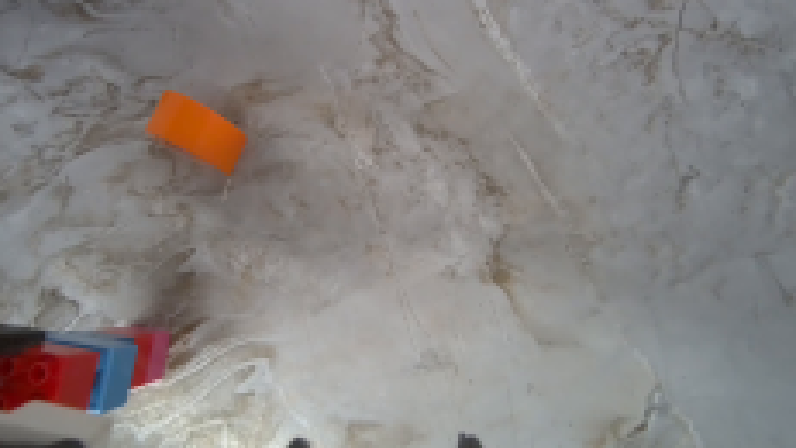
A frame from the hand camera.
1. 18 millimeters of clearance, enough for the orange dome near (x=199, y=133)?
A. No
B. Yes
A
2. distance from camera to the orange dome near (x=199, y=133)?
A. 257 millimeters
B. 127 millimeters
A
